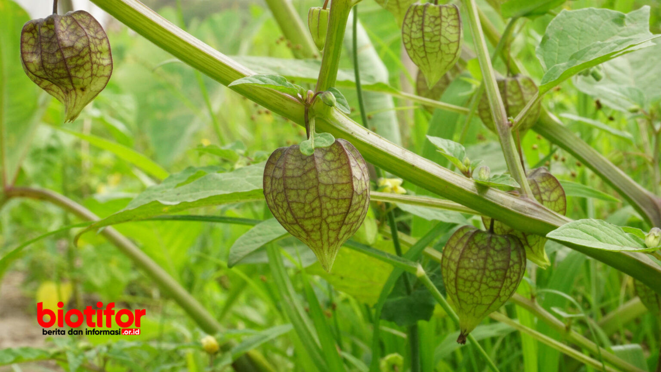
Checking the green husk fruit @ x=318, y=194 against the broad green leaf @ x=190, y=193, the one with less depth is the green husk fruit.
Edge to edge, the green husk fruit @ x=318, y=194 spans 0.024 meters.
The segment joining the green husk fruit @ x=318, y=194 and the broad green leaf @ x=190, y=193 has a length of 0.060 meters.
